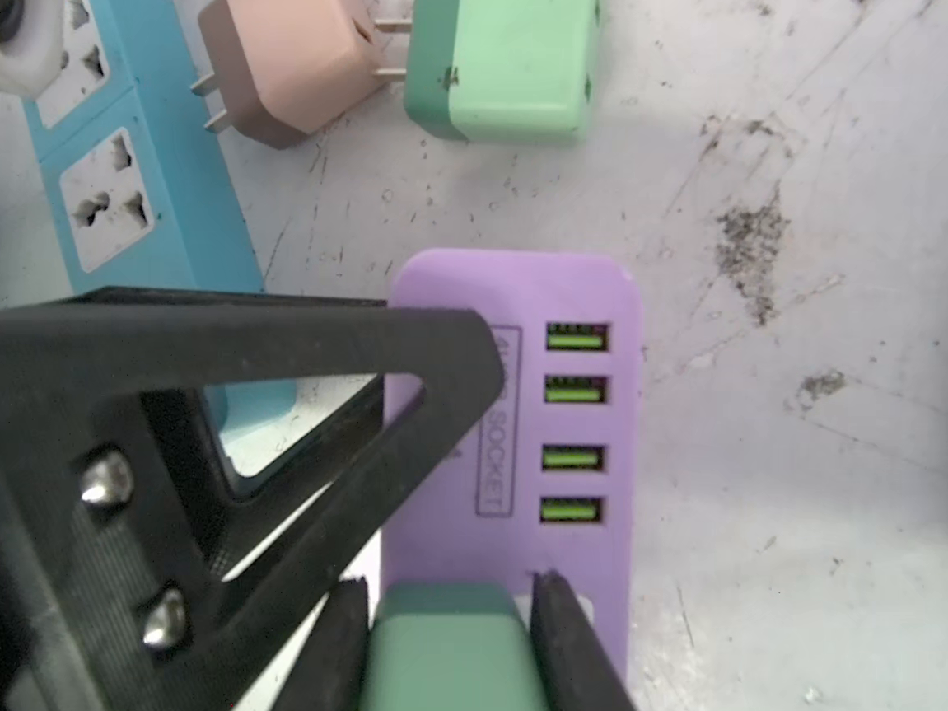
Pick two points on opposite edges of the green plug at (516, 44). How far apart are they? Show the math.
Real size ≈ 4.6 cm
Edge pixels: (410, 44), (596, 44)
Size in the image = 596 - 410 = 186 px
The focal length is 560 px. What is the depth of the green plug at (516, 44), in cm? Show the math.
Depth = focal length × real size / size in the image = 560 × 4.6 / 186 = 13.8 cm
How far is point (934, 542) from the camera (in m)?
0.12
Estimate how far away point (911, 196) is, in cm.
12.6
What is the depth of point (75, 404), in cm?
7.4
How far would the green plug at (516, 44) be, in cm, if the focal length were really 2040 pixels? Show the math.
Depth = focal length × real size / size in the image = 2040 × 4.6 / 186 = 50.5 cm
